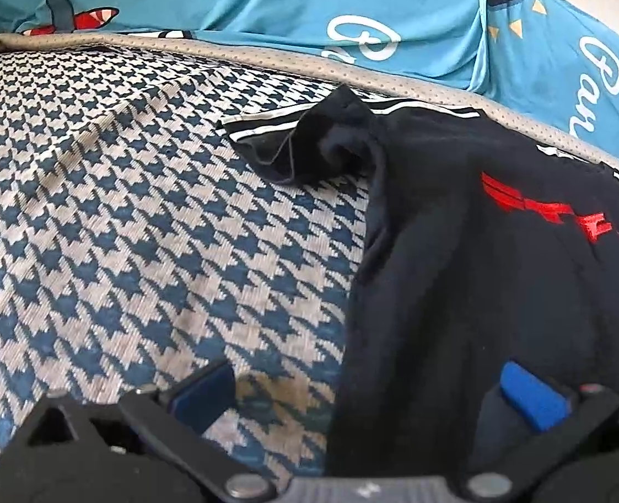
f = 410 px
the spot at (318,193) z-depth (mm): 252
depth order the spot at (454,290) vs the spot at (461,31) - farther: spot at (461,31)
true distance the spot at (133,131) to the spot at (476,329) (mm): 256
